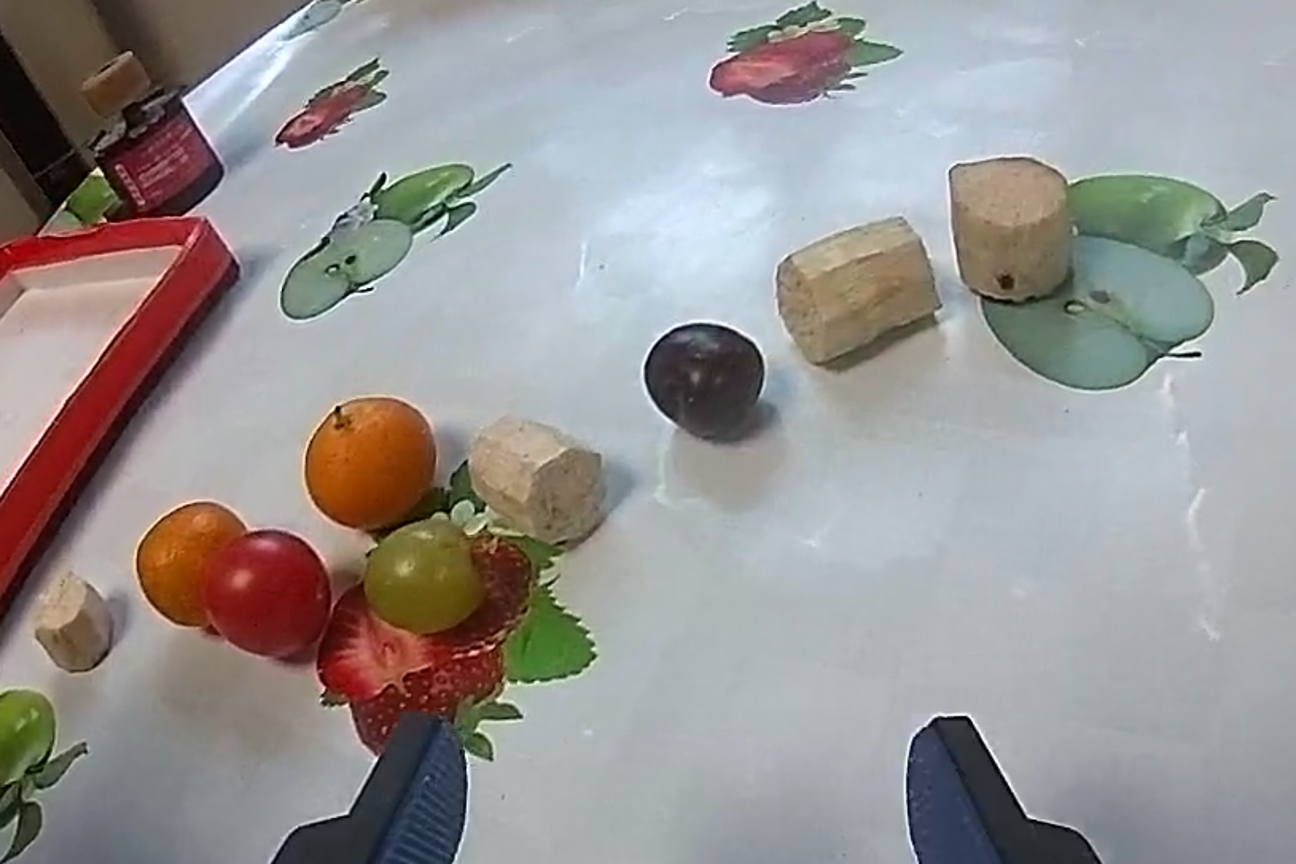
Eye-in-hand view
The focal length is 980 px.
**Question:** Ranking the objects by how close they appear to the image's bottom edge, closest first, does the dark plum rank above the tomato @ (265, 592)?
(a) no (b) yes
**Answer:** a

**Question:** Which direction should the dark plum be nudged, left or right, to bring it sideways toward the green grape @ (422, 575) in the picture?
(a) right (b) left
**Answer:** b

**Question:** If a scanner swept across the photo starting from its right edge, which would it reach first, the dark plum or the tomato @ (265, 592)?
(a) the tomato (b) the dark plum
**Answer:** b

**Question:** If this photo were cropped to just its left half, would most of the tomato @ (265, 592) survive the crop?
(a) no (b) yes
**Answer:** b

